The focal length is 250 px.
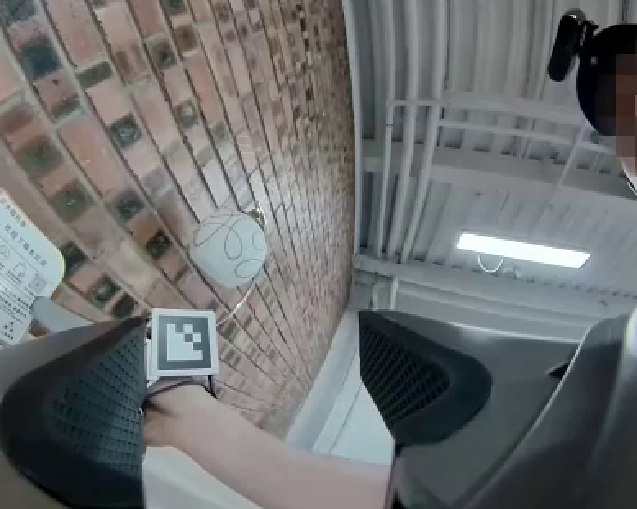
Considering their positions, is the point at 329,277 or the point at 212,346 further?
the point at 329,277

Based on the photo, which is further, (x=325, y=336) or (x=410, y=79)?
(x=325, y=336)

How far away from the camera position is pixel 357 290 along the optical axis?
3.371 meters

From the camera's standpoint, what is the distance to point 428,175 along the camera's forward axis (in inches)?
70.67

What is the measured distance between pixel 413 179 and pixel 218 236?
6.300 ft

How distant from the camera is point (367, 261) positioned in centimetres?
280.5

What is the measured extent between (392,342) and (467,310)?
3555 mm

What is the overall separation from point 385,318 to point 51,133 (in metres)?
0.370

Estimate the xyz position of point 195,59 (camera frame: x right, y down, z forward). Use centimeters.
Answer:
(-20.5, -34.1, 30.8)

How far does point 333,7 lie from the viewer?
0.794 meters

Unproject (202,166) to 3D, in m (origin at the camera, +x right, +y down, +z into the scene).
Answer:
(-0.223, -0.167, 0.419)

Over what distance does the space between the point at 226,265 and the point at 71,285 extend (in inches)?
9.31

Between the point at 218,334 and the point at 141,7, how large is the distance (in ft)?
2.507

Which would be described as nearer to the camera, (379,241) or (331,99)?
(331,99)

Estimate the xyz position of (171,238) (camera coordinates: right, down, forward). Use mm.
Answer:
(-268, -20, 404)

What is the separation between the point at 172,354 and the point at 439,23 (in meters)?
1.706

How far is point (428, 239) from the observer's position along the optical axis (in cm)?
290.1

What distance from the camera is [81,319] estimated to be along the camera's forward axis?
17.1cm

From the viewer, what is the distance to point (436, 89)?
127.1 cm

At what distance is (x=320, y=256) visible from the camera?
1.430 metres

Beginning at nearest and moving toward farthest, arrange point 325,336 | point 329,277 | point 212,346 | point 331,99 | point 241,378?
point 212,346, point 241,378, point 331,99, point 329,277, point 325,336

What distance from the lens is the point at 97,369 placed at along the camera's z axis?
5.0 centimetres

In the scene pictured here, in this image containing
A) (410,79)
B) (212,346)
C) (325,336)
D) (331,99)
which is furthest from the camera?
(325,336)
